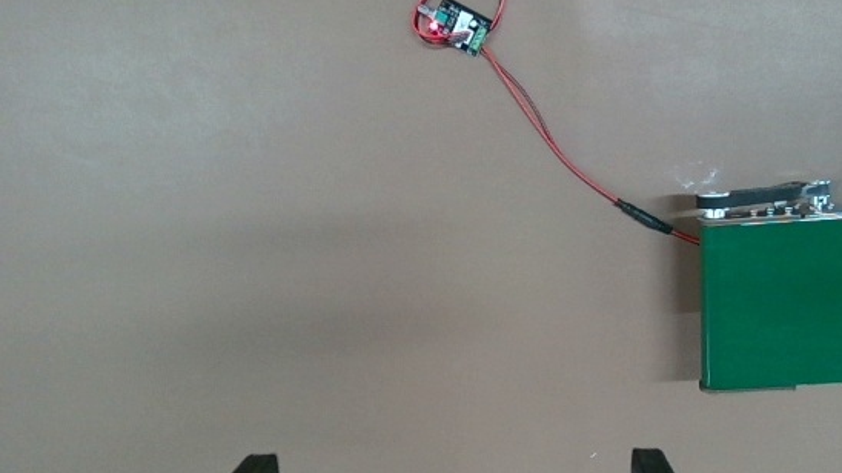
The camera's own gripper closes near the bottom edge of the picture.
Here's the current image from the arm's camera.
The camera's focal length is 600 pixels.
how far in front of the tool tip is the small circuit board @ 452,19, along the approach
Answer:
Approximately 15.2 in.
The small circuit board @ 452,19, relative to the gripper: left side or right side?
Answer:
Left.
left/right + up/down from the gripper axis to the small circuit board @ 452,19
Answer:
Left by 1.2 in, then up by 8.9 in.
